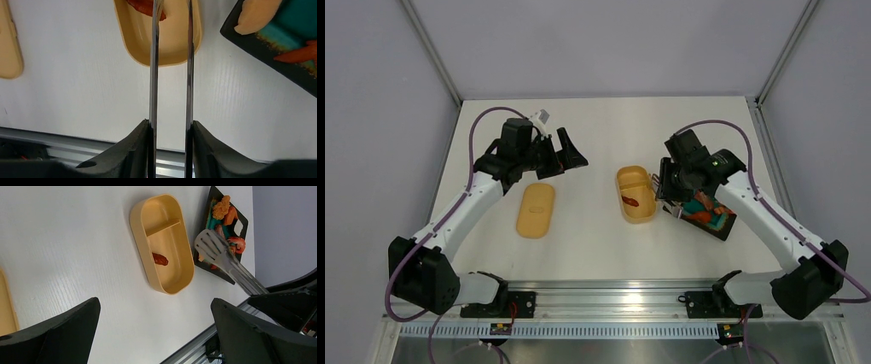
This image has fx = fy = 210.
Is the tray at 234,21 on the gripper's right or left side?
right
